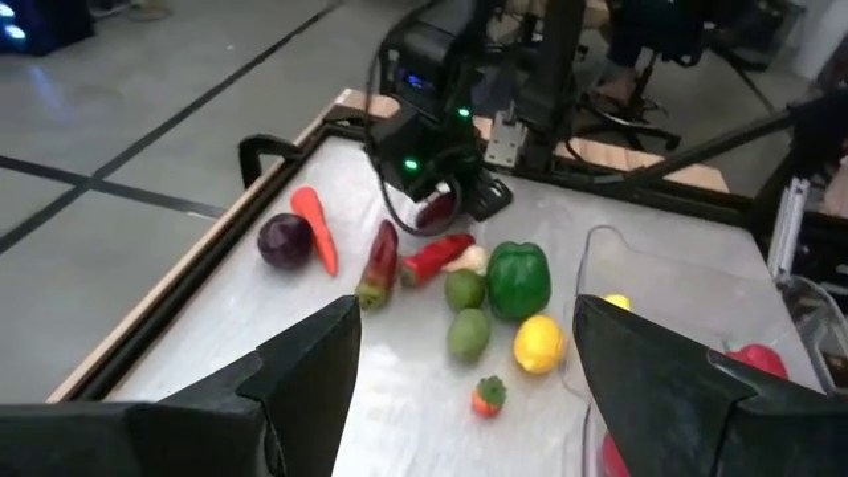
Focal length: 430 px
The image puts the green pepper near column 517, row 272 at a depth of 0.467 meters.
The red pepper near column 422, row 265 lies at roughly 0.517 meters from the camera.
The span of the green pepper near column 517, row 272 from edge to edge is 0.069 meters.
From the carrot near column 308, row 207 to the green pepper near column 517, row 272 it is 0.290 meters.
